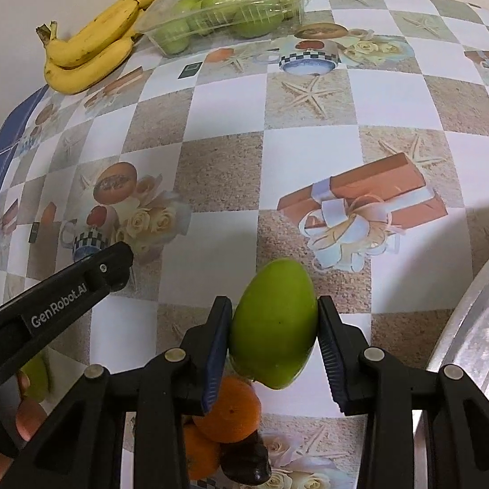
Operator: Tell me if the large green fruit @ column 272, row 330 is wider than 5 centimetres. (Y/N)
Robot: N
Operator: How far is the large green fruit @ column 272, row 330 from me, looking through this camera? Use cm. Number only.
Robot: 10.0
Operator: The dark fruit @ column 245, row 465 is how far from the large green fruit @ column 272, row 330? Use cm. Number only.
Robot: 9.1
